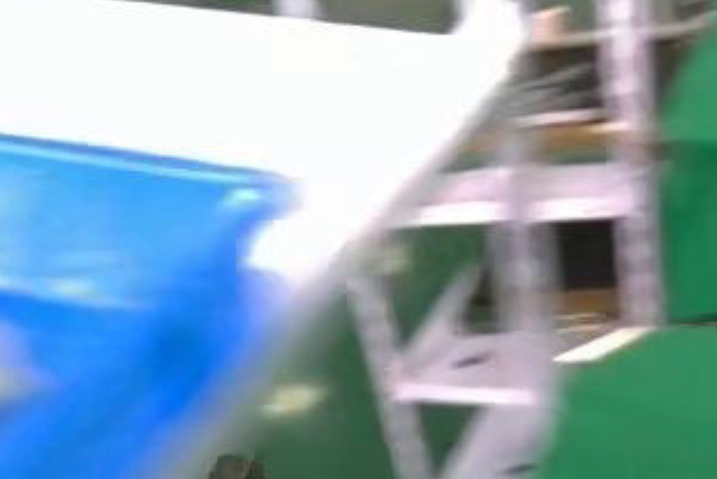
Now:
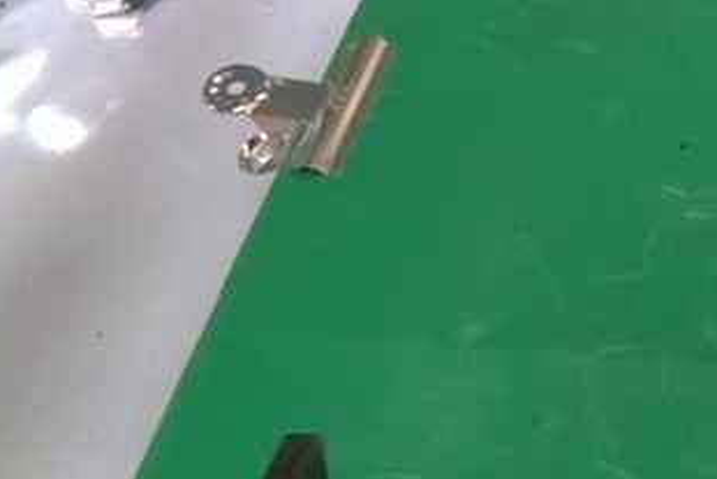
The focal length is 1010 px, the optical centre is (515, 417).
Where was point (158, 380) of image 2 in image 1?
out of view
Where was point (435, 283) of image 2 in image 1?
out of view
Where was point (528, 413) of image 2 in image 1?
out of view
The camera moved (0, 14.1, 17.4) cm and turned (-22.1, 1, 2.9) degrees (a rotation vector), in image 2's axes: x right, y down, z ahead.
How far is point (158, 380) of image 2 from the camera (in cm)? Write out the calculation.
Same point in image 1: out of view, so can't triangulate
Estimated depth ≈ 46.5 cm
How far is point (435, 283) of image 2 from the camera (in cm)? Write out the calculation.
Same point in image 1: out of view, so can't triangulate
Estimated depth ≈ 32.6 cm
